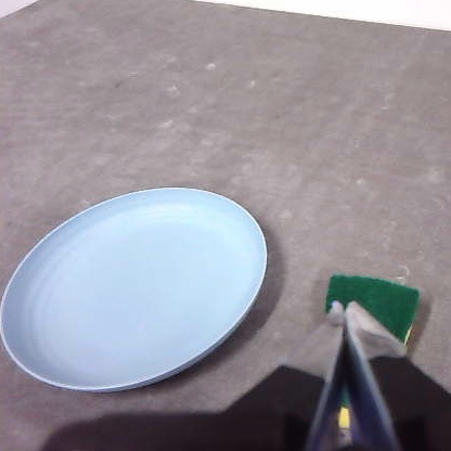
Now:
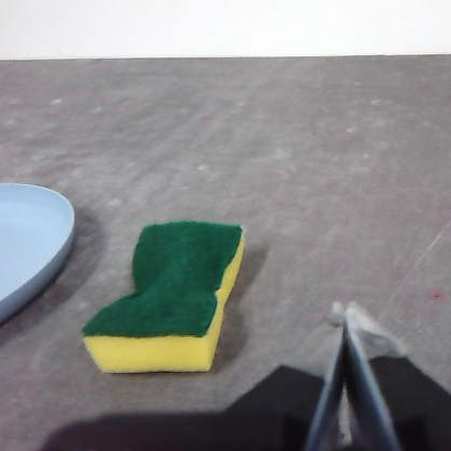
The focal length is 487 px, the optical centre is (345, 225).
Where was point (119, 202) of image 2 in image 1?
[290, 215]
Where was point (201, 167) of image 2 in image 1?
[359, 181]
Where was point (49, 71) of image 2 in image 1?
[195, 18]
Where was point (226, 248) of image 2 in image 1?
[406, 314]
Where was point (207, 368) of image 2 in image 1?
hidden
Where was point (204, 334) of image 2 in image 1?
hidden
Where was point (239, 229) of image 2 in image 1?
[416, 293]
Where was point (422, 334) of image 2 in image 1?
out of view
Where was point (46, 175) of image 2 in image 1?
[218, 167]
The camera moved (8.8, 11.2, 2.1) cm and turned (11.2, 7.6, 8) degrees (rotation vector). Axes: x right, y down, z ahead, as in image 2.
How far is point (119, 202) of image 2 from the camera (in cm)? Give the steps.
Same point in image 1: (290, 215)
Lens distortion: small
Corrected for the turn = (290, 215) rotated by (-11.2, -7.6, -8) degrees = (228, 325)
Shift in y = 325 - 202 = 123 px
Pixels from centre = 325 - 225 = 100 px
Depth = (focal length * move down - pixels from centre * move ahead) / shift = (487 * 11.2 - 100 * 2.1) / 123 = (5454.4 - 210) / 123 = 5244.4 / 123 = 42.6 cm
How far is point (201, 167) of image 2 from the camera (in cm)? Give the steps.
Same point in image 1: (359, 181)
Lens distortion: small
Corrected for the turn = (359, 181) rotated by (-11.2, -7.6, -8) degrees = (295, 279)
Shift in y = 279 - 167 = 112 px
Pixels from centre = 279 - 225 = 54 px
Depth = (focal length * move down - pixels from centre * move ahead) / shift = (487 * 11.2 - 54 * 2.1) / 112 = (5454.4 - 113.4) / 112 = 5341 / 112 = 47.7 cm
